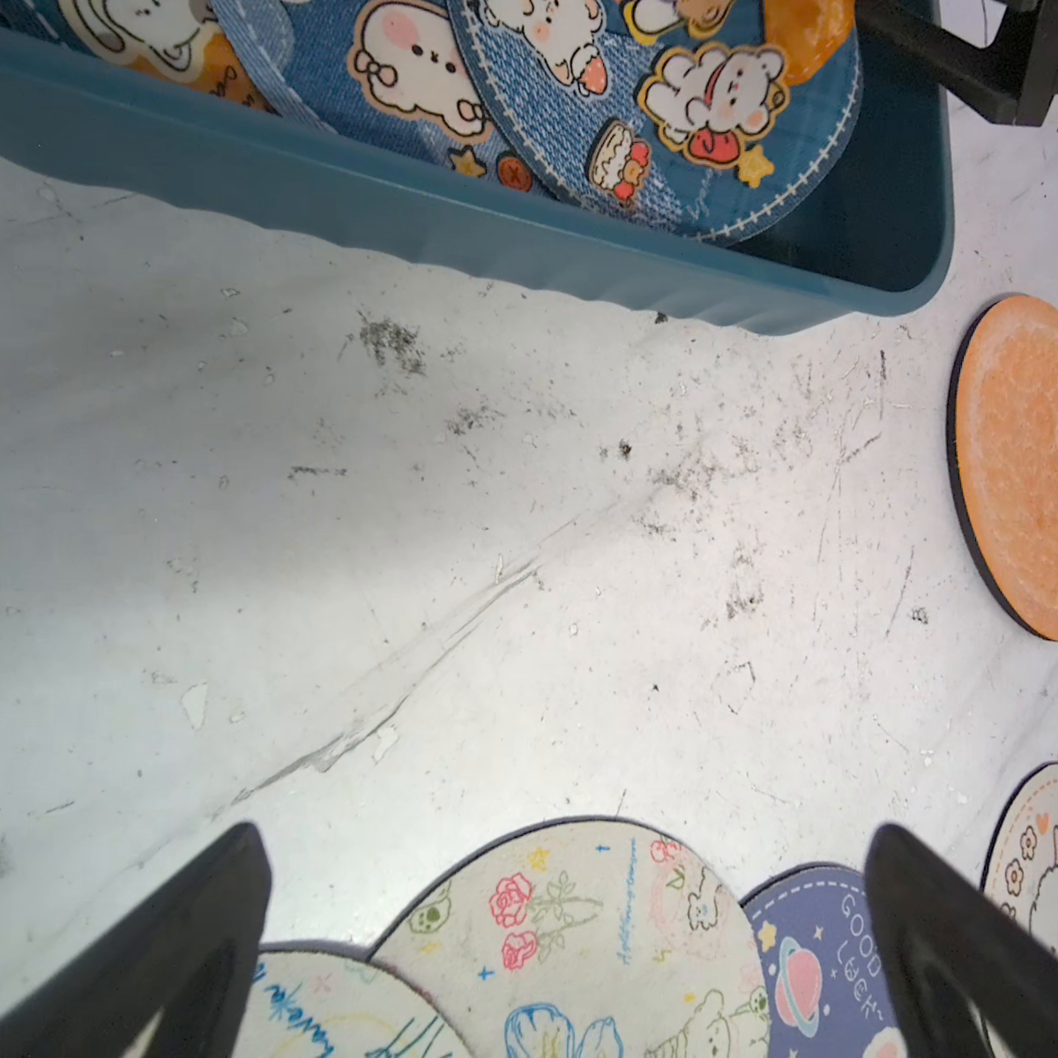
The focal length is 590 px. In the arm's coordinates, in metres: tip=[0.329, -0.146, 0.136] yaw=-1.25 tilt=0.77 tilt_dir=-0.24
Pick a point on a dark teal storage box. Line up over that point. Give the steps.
Dark teal storage box: at (69, 115)
Where the gripper would land: (421, 741)
Offset right in the picture ≈ -0.091 m
Offset up in the picture ≈ 0.132 m
Picture right, in the arm's axes = (cos(yaw), sin(yaw)) = (cos(-1.25), sin(-1.25)) = (0.315, -0.949)
Picture up, in the arm's axes = (-sin(yaw), cos(yaw)) = (0.949, 0.315)
Move = offset right × picture right + offset up × picture up = -0.091 × (0.315, -0.949) + 0.132 × (0.949, 0.315) = (0.097, 0.128) m
Target = tip + move = (0.329, -0.146) + (0.097, 0.128) = (0.426, -0.018) m
Length of the move = √(0.097² + 0.128²) = 0.161 m
Already lined up (within 0.02 m)? 0.161 ≥ 0.02, so no
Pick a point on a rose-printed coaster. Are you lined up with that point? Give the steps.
Rose-printed coaster: at (580, 945)
Where the gripper would land: (421, 741)
Offset right in the picture ≈ 0.059 m
Offset up in the picture ≈ -0.070 m
Picture right, in the arm's axes = (cos(yaw), sin(yaw)) = (cos(-1.25), sin(-1.25)) = (0.315, -0.949)
Picture up, in the arm's axes = (-sin(yaw), cos(yaw)) = (0.949, 0.315)
Move = offset right × picture right + offset up × picture up = 0.059 × (0.315, -0.949) + (-0.070) × (0.949, 0.315) = (-0.048, -0.078) m
Target = tip + move = (0.329, -0.146) + (-0.048, -0.078) = (0.281, -0.224) m
Length of the move = √((-0.048)² + (-0.078)²) = 0.092 m
Lined up (within 0.02 m)? 0.092 ≥ 0.02, so no
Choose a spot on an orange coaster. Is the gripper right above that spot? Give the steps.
Orange coaster: at (1039, 468)
Where the gripper would land: (421, 741)
Offset right in the picture ≈ 0.391 m
Offset up in the picture ≈ 0.128 m
Picture right, in the arm's axes = (cos(yaw), sin(yaw)) = (cos(-1.25), sin(-1.25)) = (0.315, -0.949)
Picture up, in the arm's axes = (-sin(yaw), cos(yaw)) = (0.949, 0.315)
Move = offset right × picture right + offset up × picture up = 0.391 × (0.315, -0.949) + 0.128 × (0.949, 0.315) = (0.245, -0.331) m
Target = tip + move = (0.329, -0.146) + (0.245, -0.331) = (0.574, -0.477) m
Length of the move = √(0.245² + (-0.331)²) = 0.412 m
Lined up (within 0.02 m)? 0.412 ≥ 0.02, so no
